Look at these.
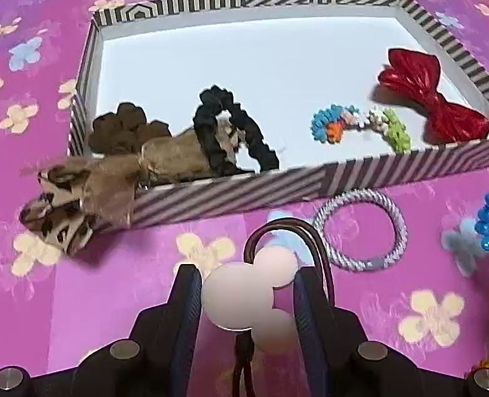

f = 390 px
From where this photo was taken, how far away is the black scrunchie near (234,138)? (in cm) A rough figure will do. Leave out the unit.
26
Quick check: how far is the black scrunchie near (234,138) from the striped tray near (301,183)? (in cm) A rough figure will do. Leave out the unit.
6
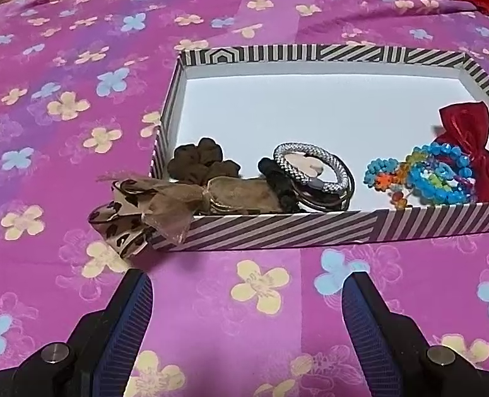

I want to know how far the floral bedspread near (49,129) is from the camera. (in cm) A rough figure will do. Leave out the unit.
37
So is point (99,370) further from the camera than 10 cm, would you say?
No
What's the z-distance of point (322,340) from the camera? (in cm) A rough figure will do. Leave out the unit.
21
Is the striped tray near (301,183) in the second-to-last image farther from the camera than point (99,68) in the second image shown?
No
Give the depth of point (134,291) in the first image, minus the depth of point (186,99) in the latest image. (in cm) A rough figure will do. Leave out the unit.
-18
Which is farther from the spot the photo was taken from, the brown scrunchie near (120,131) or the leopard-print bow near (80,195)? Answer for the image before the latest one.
brown scrunchie
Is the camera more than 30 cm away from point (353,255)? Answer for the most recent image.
No
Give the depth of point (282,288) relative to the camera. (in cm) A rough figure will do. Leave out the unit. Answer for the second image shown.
24
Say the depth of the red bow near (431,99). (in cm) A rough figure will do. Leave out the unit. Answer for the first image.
28
